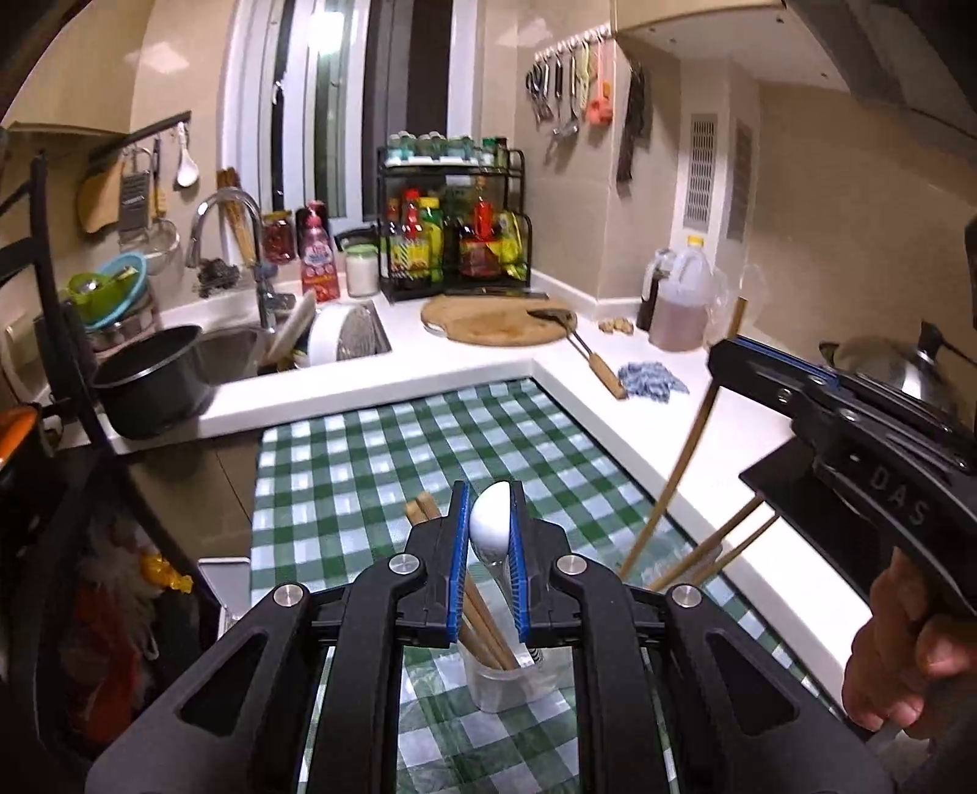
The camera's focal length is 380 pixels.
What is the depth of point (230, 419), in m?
0.50
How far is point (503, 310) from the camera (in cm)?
83.4
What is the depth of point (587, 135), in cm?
67.8
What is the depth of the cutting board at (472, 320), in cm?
80.8
